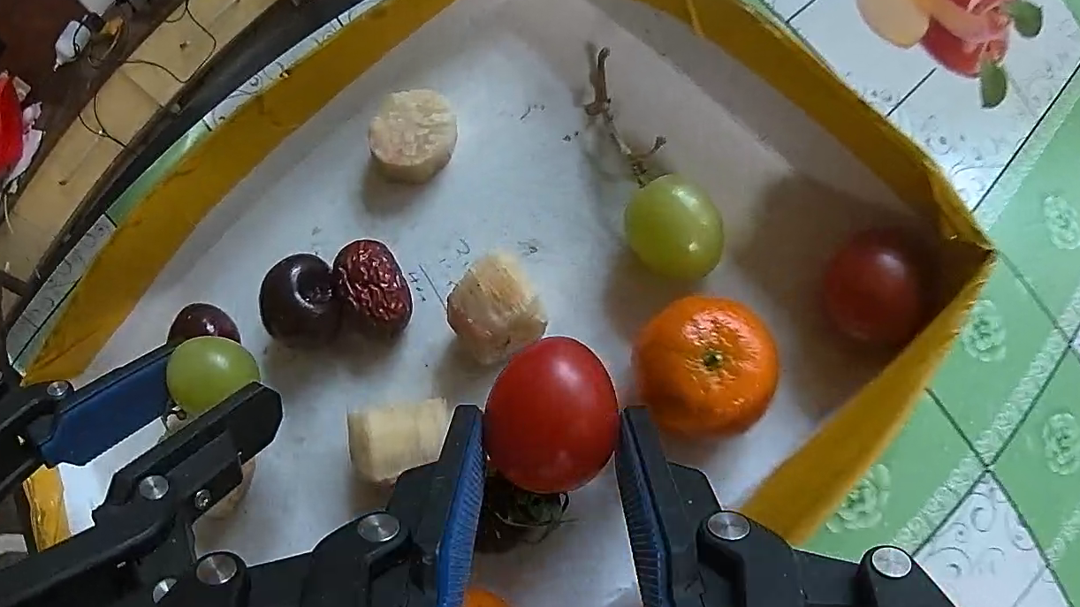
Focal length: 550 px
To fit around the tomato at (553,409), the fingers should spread 2.9 centimetres.
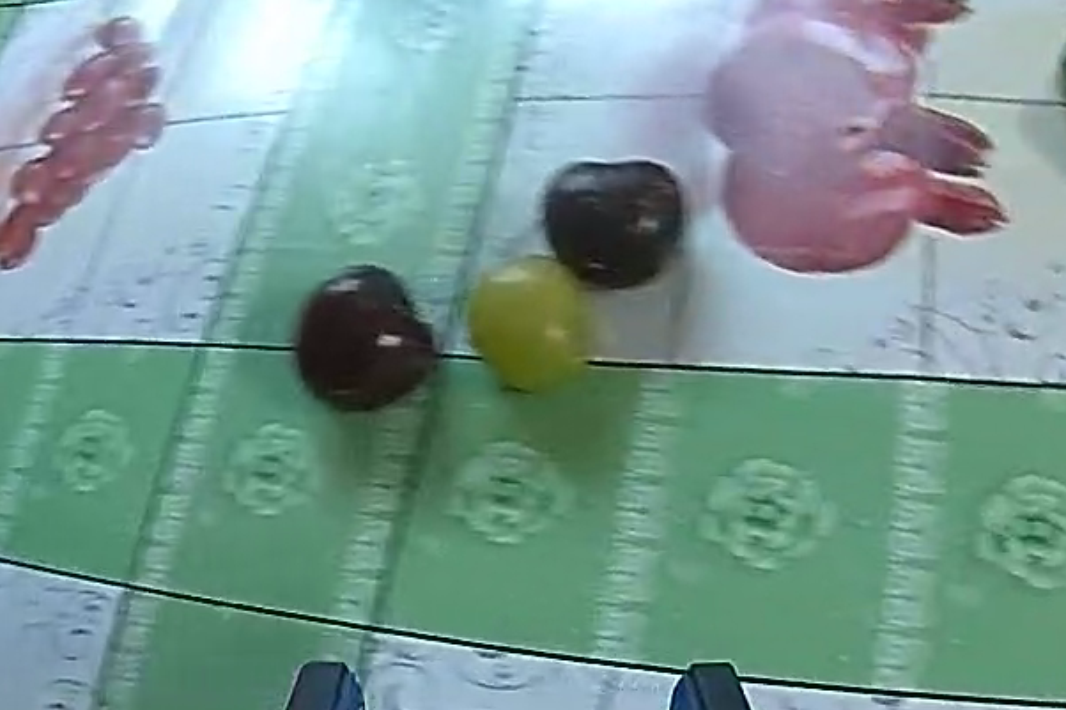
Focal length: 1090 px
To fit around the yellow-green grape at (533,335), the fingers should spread 2.2 centimetres.
